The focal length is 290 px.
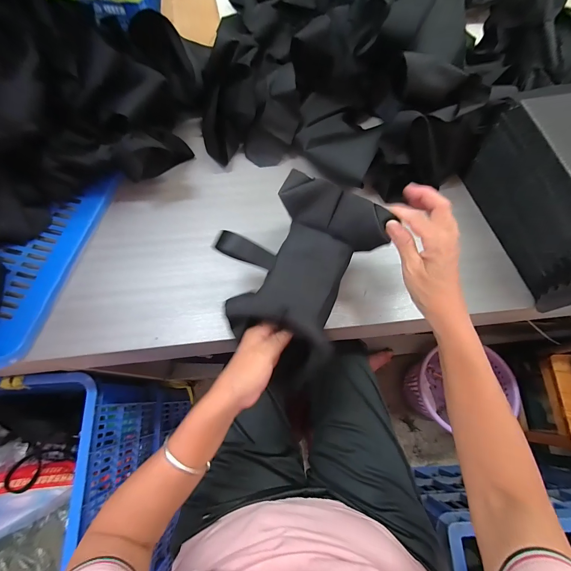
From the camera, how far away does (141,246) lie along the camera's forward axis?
0.484 metres

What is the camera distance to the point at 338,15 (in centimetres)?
50.8

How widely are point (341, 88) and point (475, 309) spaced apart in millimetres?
476

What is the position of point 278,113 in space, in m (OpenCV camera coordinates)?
(-0.013, -0.290, 0.491)

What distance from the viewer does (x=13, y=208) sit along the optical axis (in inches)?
17.59

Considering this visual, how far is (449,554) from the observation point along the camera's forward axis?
0.533 m

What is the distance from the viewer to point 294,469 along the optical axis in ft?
1.564

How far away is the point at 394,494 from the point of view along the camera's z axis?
410 mm

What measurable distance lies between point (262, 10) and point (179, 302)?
0.586m

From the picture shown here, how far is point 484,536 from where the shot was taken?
29.1 centimetres

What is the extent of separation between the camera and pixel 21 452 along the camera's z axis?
664 mm

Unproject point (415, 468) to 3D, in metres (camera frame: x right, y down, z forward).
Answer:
(0.449, 0.630, 0.967)

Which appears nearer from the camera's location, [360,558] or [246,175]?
[360,558]

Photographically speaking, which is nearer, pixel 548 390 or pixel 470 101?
pixel 470 101

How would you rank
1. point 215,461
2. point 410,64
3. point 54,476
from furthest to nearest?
point 54,476
point 215,461
point 410,64

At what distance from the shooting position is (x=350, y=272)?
0.498m

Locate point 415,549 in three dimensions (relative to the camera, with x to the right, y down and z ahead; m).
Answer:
(0.175, 0.356, 0.376)

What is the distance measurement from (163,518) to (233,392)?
0.568 ft

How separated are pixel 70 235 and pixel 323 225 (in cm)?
40.8

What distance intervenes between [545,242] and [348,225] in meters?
0.280

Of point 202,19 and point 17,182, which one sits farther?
point 202,19

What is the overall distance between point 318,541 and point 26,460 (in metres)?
0.724

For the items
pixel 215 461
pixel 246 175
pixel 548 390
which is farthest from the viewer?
pixel 548 390
